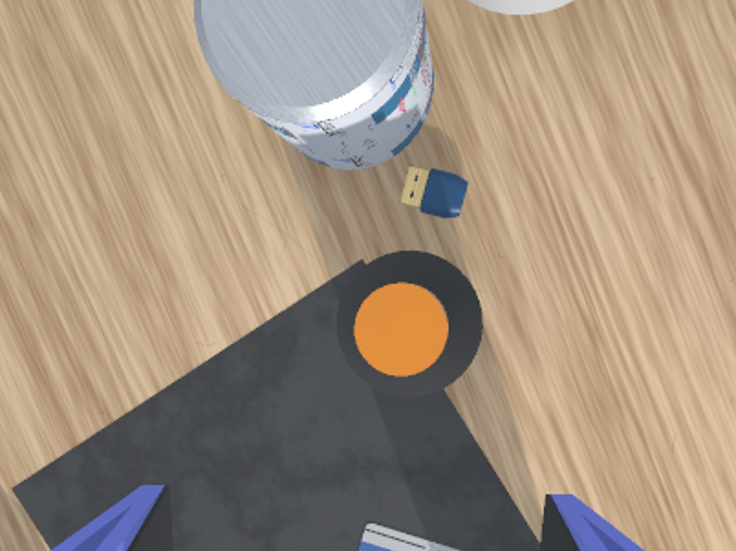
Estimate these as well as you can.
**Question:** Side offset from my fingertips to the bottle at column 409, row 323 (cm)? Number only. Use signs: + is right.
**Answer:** 1.6

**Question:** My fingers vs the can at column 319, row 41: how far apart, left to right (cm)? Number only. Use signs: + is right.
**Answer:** -1.3

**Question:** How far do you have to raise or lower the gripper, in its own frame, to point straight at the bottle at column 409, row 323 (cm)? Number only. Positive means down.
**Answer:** -1.1

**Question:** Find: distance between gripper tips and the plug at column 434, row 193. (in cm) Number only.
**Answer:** 22.9

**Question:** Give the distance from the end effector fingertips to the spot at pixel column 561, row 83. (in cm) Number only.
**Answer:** 26.8

